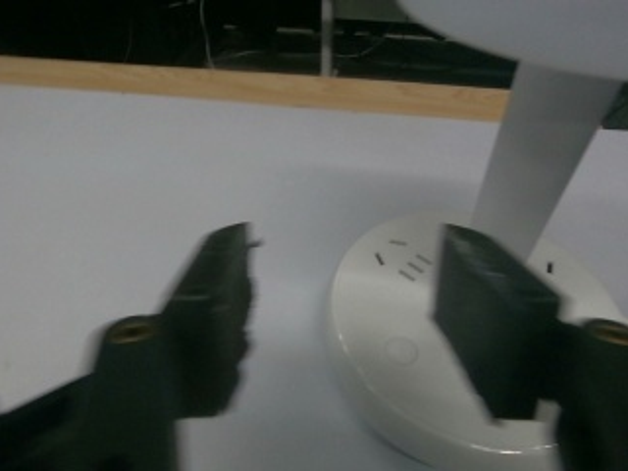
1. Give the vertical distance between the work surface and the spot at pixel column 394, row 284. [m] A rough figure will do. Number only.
0.03
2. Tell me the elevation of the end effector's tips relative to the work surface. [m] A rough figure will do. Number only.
0.09
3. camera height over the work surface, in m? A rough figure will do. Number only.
0.18
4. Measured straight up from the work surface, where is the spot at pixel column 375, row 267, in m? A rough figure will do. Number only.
0.03
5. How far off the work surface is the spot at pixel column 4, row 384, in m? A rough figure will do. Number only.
0.00
